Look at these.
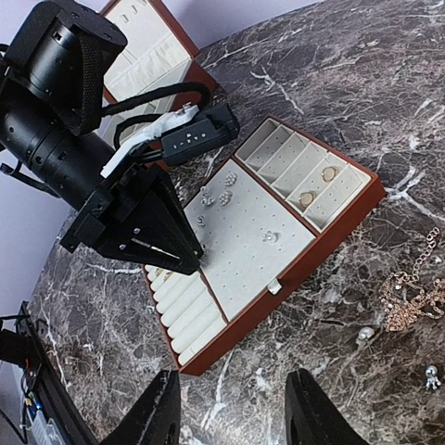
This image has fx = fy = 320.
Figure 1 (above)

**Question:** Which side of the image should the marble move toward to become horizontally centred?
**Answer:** left

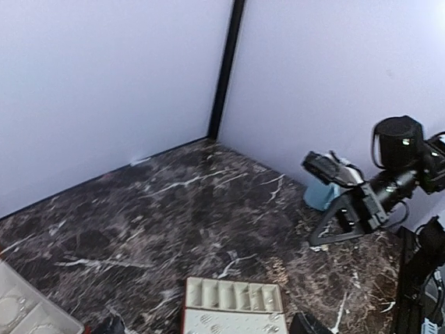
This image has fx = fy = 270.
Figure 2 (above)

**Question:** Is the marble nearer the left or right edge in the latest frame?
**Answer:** left

